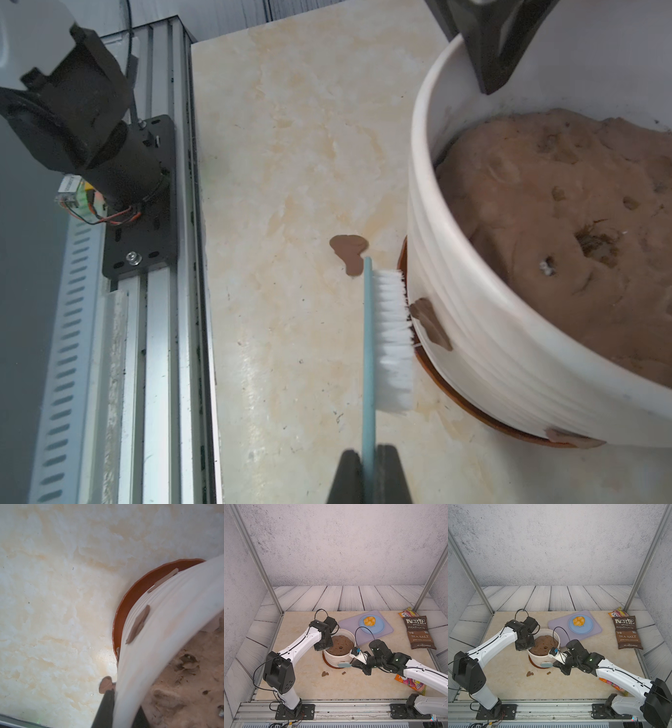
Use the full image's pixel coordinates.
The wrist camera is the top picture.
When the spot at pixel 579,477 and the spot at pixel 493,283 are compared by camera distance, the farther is the spot at pixel 579,477.
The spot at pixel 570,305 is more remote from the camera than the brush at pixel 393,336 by 25 mm.
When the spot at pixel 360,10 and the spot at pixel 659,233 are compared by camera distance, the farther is the spot at pixel 360,10.
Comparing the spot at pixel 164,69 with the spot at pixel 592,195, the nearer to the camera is the spot at pixel 592,195.
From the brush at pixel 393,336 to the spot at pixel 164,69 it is 524 mm.
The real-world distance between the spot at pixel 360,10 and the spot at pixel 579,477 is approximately 561 mm.
